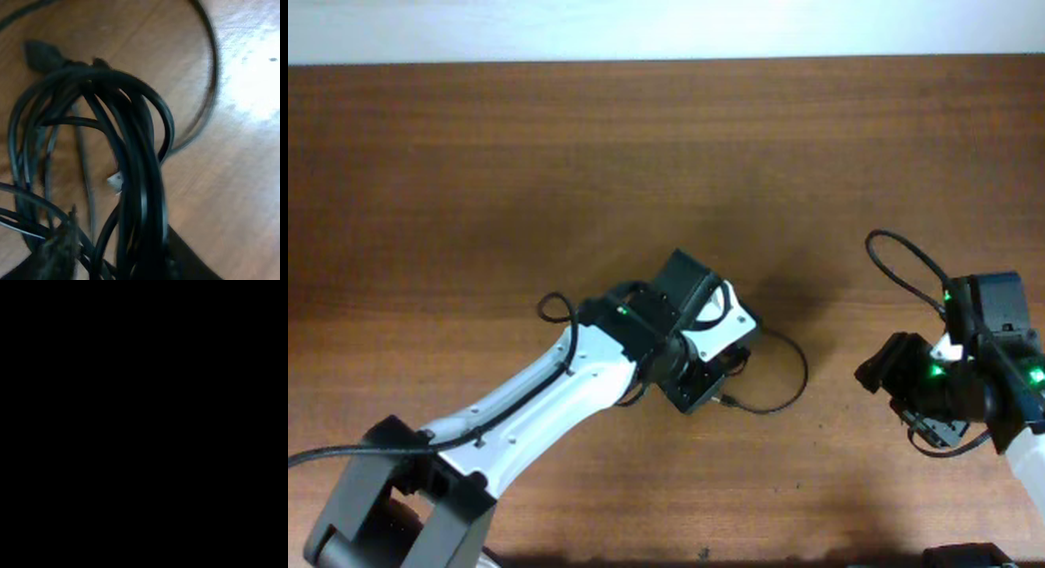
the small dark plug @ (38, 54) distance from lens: 14 cm
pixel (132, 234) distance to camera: 10 cm
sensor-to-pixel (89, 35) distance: 15 cm
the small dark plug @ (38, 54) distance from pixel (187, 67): 9 cm
